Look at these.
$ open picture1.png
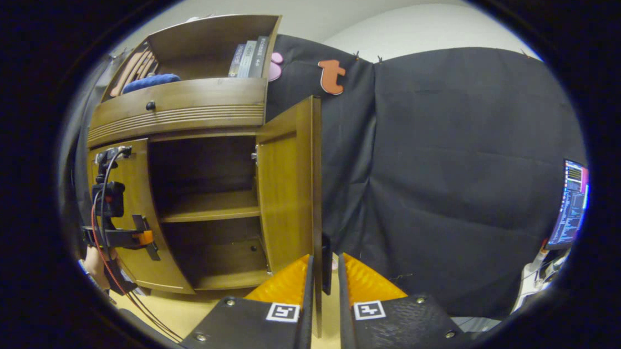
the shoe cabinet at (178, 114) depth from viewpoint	0.286 meters.
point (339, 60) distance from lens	0.883 meters.
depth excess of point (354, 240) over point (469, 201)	0.576 meters.
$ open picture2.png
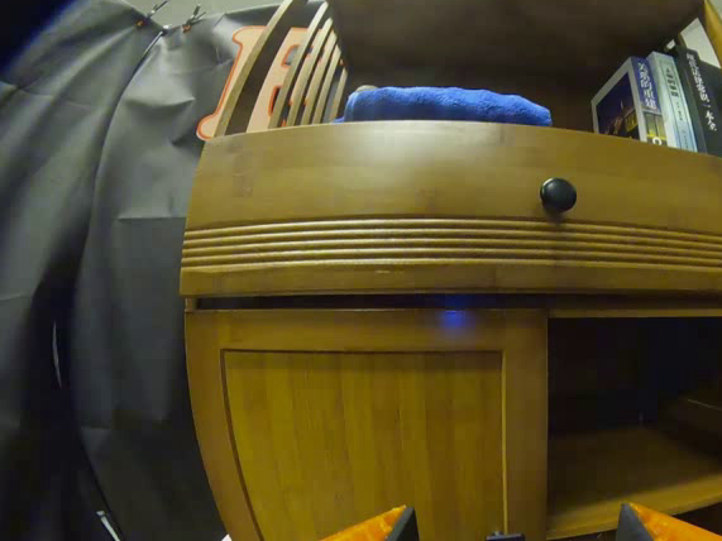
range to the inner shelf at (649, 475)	0.289 meters.
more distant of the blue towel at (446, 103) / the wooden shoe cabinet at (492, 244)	The blue towel.
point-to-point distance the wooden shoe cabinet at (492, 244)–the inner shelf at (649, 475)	0.332 meters.
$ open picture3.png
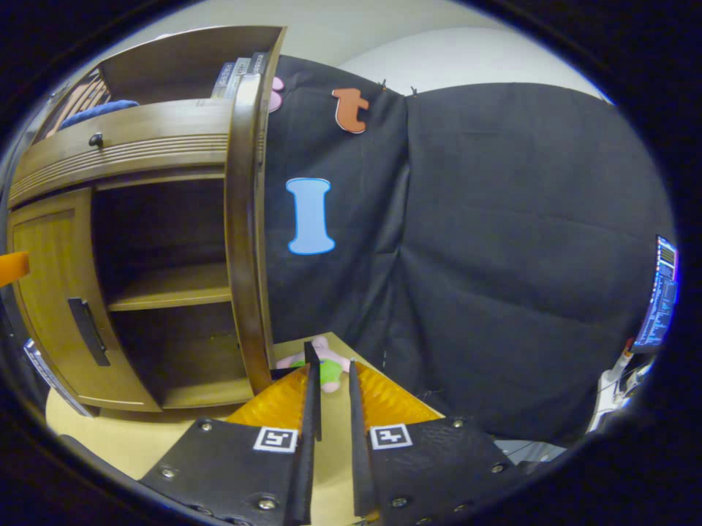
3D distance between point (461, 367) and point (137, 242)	1.145 meters.
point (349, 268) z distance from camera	0.925 meters.
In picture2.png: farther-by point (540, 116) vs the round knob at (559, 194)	0.067 meters.
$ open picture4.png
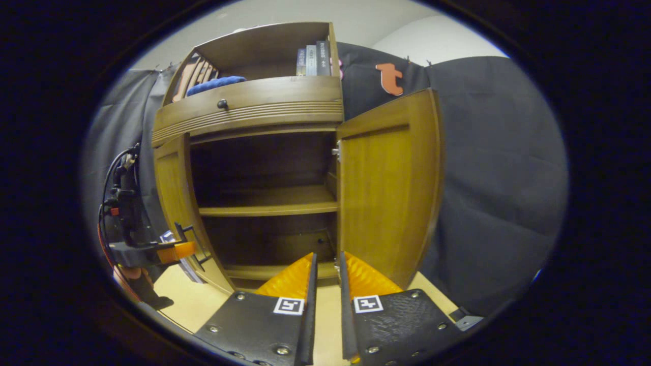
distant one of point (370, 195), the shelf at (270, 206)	The shelf at (270, 206).
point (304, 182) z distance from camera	0.665 meters.
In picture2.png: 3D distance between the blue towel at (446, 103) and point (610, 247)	0.199 meters.
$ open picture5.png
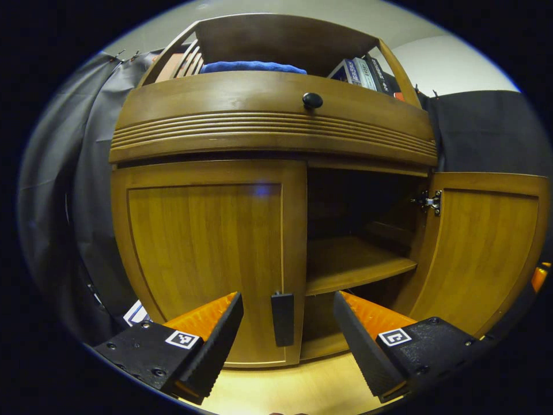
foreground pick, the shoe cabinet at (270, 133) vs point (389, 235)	The shoe cabinet at (270, 133).
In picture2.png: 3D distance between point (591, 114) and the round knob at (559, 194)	0.563 meters.
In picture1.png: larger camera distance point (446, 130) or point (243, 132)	Point (446, 130).
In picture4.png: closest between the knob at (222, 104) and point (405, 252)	Point (405, 252).
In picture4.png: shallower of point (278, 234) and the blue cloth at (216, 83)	The blue cloth at (216, 83).
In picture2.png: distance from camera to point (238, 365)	0.290 meters.
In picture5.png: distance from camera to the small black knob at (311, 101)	0.196 meters.
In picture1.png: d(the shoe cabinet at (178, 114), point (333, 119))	0.769 meters.
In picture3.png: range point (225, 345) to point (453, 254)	0.831 meters.
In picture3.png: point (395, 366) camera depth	1.079 meters.
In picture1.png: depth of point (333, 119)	0.910 meters.
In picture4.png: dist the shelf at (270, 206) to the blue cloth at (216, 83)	0.422 meters.
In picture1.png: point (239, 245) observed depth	0.694 meters.
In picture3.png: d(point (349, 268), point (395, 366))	0.639 meters.
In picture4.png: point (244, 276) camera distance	0.418 meters.
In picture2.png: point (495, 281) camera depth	0.262 meters.
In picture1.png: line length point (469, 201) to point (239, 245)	0.993 meters.
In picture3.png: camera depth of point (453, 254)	0.786 meters.
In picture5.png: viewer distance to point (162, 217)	0.204 meters.
